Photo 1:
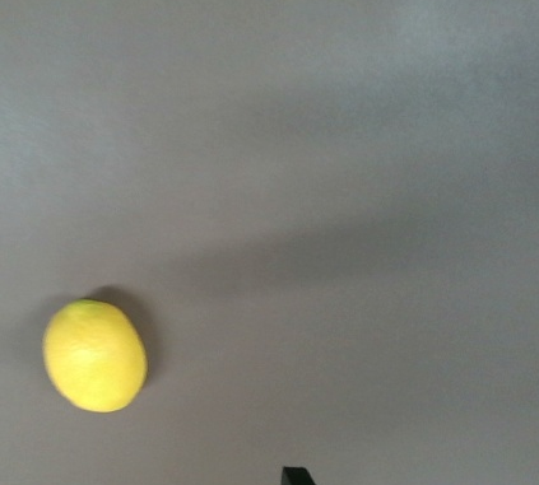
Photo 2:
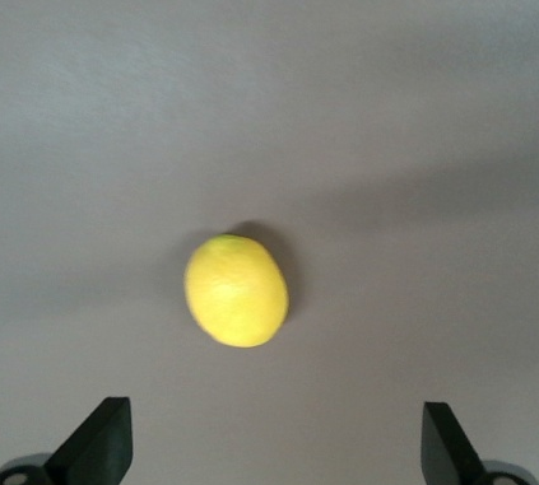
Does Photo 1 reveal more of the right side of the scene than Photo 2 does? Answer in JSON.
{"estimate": "yes"}

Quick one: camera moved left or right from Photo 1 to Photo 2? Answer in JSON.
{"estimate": "left"}

